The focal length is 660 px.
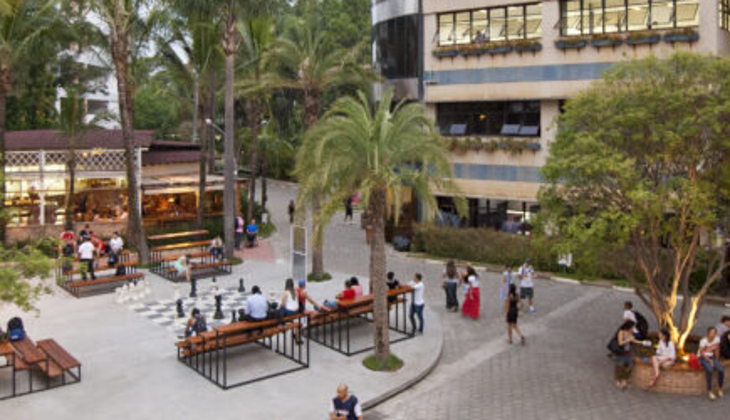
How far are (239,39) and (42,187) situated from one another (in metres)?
12.5

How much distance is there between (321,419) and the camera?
12.6 meters

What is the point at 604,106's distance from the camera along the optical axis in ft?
50.2

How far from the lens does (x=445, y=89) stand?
30.8 metres

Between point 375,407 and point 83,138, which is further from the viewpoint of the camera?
point 83,138

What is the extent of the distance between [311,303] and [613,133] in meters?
9.28

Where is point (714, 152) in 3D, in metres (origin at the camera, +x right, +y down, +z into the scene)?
(8.14, -1.36, 14.96)

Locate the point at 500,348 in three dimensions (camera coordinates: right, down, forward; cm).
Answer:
(351, 351, 1713)

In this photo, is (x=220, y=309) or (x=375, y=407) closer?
(x=375, y=407)

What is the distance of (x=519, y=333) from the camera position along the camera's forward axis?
17.4 metres

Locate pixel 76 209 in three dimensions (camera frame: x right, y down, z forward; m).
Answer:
(-14.80, -0.13, 34.46)

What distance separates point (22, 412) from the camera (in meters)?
12.9

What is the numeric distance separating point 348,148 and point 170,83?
129ft

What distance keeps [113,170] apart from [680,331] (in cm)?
2778

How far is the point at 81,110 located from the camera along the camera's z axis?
3225cm

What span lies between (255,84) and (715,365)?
22437mm

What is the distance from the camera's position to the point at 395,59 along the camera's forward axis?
33046 millimetres

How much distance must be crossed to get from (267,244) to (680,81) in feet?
70.0

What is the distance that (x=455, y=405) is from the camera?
44.4ft

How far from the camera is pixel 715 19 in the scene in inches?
928

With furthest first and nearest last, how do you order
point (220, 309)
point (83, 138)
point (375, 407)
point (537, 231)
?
1. point (83, 138)
2. point (220, 309)
3. point (537, 231)
4. point (375, 407)

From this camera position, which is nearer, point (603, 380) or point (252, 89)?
point (603, 380)

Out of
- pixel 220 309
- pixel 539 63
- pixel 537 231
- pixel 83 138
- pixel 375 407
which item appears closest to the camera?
pixel 375 407
